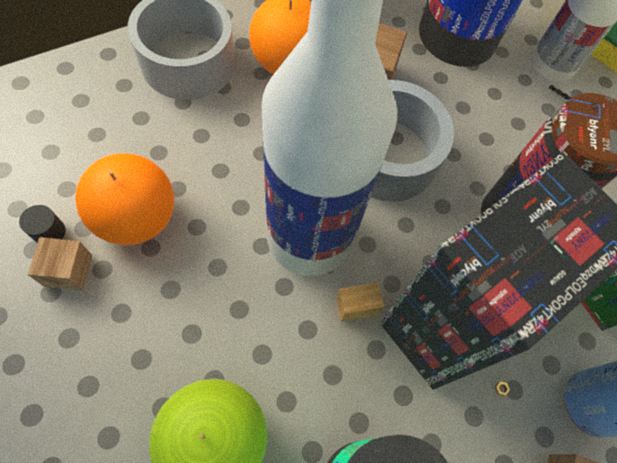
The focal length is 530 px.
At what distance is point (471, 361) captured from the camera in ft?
1.061

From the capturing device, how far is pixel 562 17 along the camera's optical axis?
498 millimetres

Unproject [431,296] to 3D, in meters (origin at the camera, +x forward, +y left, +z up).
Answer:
(0.320, -0.075, -0.040)

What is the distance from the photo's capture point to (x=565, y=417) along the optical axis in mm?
416

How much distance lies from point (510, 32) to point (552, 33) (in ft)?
0.212

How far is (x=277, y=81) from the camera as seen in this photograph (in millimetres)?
275

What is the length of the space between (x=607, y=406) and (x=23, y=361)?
0.430 metres

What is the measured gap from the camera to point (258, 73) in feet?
1.742

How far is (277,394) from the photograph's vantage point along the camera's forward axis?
1.353ft

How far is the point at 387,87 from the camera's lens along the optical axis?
272 millimetres

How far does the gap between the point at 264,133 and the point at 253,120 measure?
0.217m

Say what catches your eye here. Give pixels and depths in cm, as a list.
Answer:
- cube (60, 264): 41.2 cm
- cylinder (41, 223): 42.9 cm

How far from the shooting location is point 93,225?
1.337 feet

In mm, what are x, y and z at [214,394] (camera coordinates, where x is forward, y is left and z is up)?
(349, 61, -106)

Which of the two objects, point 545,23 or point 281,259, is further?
point 545,23

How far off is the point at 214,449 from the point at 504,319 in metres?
0.193

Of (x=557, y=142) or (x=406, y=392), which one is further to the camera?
(x=406, y=392)
